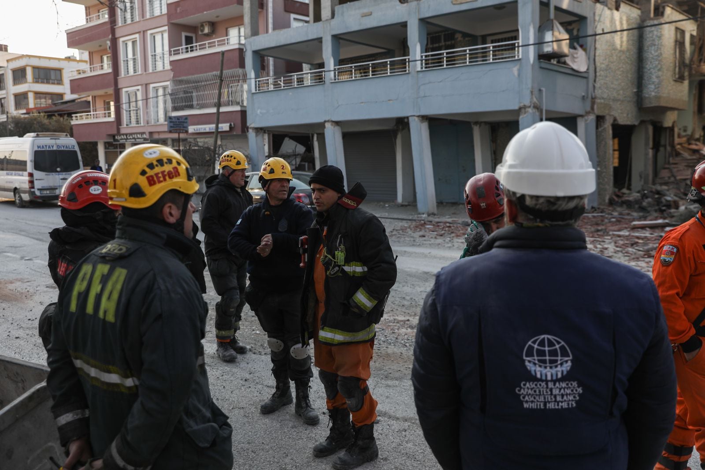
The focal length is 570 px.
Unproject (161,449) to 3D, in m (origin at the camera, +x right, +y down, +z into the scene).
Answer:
(-0.70, 0.79, 2.10)

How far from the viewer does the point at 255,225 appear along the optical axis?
197 inches

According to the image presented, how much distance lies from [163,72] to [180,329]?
31.2 meters

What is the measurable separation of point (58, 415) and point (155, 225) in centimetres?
85

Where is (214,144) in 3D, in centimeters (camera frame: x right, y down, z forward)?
(-571, -374, 2367)

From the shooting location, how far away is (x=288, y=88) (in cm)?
2247

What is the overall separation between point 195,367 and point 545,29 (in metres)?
17.0

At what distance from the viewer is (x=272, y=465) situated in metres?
3.81

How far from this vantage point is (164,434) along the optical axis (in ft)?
6.73

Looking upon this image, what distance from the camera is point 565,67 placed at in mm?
18031

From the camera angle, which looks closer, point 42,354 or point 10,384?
point 10,384

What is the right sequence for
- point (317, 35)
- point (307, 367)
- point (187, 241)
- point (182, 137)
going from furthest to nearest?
1. point (182, 137)
2. point (317, 35)
3. point (307, 367)
4. point (187, 241)

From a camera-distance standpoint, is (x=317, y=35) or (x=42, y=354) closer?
(x=42, y=354)

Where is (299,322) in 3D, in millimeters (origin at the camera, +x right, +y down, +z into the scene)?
(-429, 707, 4629)

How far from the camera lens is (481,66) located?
17.4 m

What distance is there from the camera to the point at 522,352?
1698mm

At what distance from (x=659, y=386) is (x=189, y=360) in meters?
1.58

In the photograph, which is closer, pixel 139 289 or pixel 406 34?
pixel 139 289

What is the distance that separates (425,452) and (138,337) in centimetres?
249

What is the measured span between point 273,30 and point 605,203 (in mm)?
16293

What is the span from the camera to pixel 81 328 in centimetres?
219

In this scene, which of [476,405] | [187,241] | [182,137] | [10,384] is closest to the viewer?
[476,405]

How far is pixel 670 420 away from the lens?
185 cm
